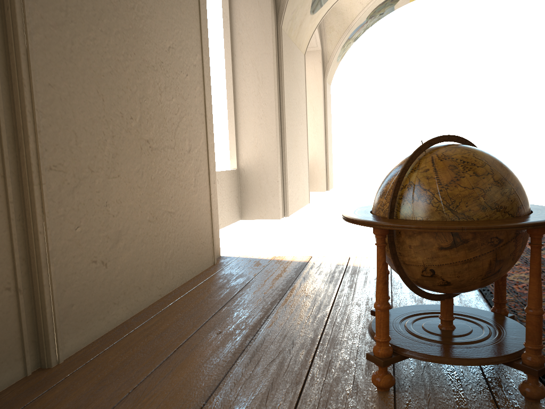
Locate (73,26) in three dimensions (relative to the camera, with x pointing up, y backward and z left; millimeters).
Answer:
(1378, -3468, 1461)

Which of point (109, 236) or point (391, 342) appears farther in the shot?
point (109, 236)

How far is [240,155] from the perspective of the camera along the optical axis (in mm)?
10436

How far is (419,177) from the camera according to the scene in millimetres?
2612

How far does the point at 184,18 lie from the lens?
5379mm

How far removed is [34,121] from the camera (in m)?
3.07

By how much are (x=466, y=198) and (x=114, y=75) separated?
9.82ft

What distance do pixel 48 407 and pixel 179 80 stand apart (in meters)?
3.64

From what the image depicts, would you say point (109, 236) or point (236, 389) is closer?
point (236, 389)

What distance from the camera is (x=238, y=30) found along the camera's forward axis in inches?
398

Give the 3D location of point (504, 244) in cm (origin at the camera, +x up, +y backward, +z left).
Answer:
(-16, -250, -123)

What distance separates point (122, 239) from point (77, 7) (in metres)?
1.85

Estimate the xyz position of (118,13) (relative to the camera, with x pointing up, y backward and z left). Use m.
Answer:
(1.72, -4.05, 1.32)

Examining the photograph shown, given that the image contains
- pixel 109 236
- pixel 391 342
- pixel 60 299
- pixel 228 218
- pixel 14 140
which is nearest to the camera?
pixel 391 342

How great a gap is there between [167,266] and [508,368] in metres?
3.25

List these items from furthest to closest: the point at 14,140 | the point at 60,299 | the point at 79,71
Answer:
the point at 79,71 > the point at 60,299 > the point at 14,140

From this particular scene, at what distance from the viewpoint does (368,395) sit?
2.67 metres

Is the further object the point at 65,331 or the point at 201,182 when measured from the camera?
the point at 201,182

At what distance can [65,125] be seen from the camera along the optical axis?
11.0 feet

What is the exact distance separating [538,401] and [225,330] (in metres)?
2.18

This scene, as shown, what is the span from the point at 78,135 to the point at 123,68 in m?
0.93

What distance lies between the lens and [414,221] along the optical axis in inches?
97.9

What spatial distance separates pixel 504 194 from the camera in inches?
98.4
